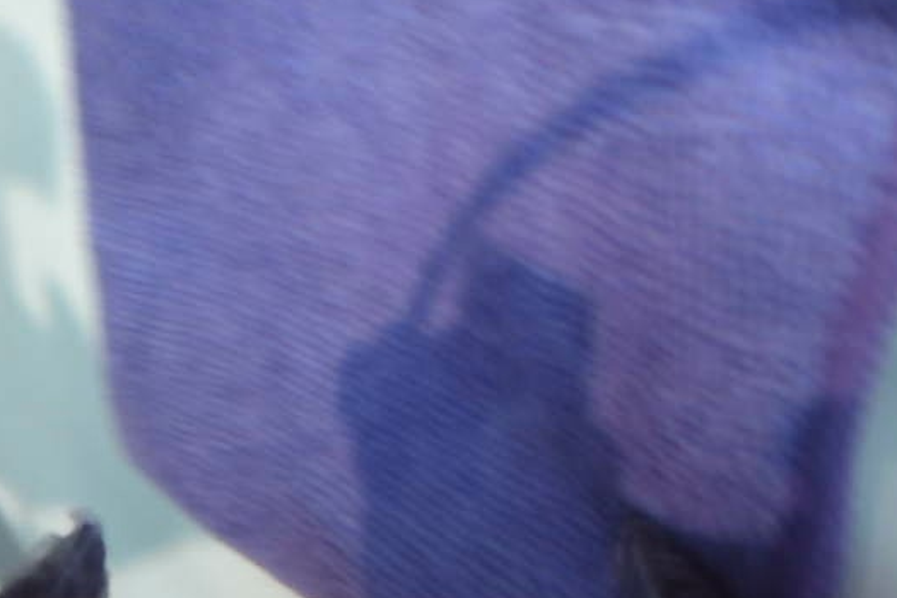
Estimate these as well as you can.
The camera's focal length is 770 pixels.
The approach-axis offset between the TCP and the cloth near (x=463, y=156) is 5.1 cm.
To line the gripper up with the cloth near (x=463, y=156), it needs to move 1.2 cm to the right.
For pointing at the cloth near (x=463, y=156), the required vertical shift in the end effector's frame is up.
